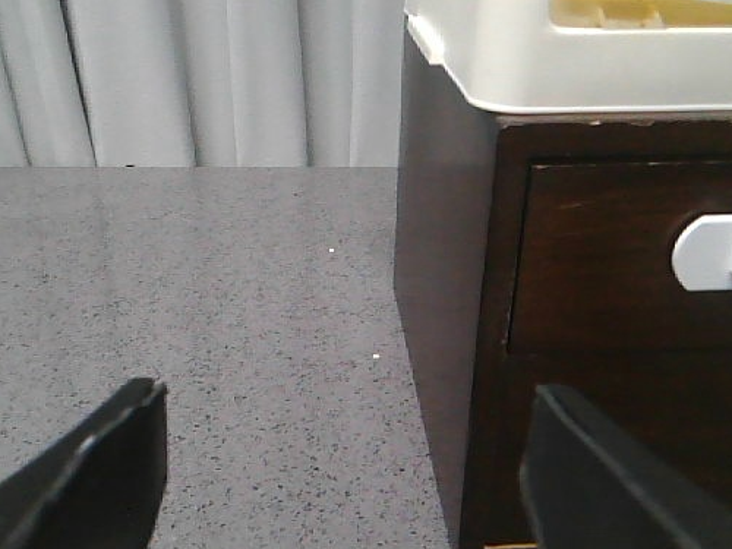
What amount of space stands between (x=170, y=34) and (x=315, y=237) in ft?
0.86

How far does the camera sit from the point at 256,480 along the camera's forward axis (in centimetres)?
38.6

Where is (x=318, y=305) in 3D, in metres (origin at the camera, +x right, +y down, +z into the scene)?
(-0.035, 0.023, 0.536)

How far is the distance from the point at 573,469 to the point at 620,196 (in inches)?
6.89

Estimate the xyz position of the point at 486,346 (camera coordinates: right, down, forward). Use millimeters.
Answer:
(47, 28, 283)

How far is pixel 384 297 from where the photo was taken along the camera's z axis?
0.55m

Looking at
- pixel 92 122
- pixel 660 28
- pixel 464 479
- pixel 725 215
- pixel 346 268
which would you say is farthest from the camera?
pixel 92 122

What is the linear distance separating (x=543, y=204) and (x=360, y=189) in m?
0.48

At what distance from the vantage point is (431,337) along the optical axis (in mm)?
389

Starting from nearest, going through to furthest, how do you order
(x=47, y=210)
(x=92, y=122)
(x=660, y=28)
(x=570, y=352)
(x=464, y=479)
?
(x=660, y=28)
(x=570, y=352)
(x=464, y=479)
(x=47, y=210)
(x=92, y=122)

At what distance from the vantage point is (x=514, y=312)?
27.6 cm

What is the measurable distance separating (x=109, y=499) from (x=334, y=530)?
0.937 feet

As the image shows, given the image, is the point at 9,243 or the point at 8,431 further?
the point at 9,243

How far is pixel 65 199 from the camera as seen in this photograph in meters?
0.69

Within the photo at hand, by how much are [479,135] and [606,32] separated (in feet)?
0.18

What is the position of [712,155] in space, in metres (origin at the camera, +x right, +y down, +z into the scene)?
(0.119, -0.041, 0.251)

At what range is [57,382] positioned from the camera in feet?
1.49

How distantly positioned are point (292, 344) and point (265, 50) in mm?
350

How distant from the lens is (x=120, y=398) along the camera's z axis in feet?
0.33

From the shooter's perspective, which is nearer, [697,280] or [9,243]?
[697,280]

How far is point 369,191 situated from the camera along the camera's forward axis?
0.72m

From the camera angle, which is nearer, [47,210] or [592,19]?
[592,19]

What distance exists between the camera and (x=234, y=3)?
68.0 centimetres
